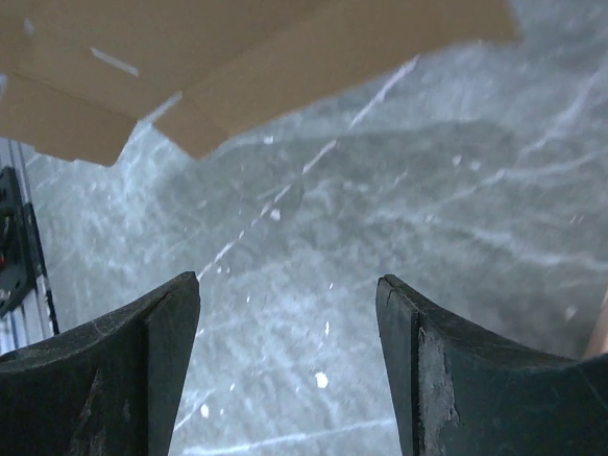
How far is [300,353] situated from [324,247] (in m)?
0.066

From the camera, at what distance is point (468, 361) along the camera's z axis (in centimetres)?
6.9

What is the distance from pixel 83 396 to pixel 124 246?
321mm

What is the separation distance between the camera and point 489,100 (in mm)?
222

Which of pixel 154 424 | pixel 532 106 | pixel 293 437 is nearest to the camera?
pixel 154 424

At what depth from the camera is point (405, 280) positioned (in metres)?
0.224

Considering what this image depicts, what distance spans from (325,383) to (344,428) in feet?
0.084

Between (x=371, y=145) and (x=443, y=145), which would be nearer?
(x=443, y=145)

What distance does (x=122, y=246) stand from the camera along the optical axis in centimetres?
36.9

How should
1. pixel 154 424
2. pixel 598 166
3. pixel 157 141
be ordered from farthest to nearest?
1. pixel 157 141
2. pixel 598 166
3. pixel 154 424

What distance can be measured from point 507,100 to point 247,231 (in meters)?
0.180

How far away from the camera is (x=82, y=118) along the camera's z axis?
0.815 feet

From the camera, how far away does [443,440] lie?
0.252 feet

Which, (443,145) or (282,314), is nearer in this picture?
(443,145)

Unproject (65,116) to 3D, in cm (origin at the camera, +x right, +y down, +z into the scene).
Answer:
(-14.2, -6.7, 24.3)

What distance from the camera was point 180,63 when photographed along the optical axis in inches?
8.53

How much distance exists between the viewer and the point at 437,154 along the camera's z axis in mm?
231

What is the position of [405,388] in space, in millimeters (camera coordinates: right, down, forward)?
(26, 41, 105)

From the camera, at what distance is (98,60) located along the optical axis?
21.5 cm

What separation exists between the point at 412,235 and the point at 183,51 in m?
0.155

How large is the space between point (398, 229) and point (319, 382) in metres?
0.100

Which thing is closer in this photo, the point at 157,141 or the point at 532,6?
the point at 532,6

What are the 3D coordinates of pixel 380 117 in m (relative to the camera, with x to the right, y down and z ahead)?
(0.048, -0.069, 0.257)
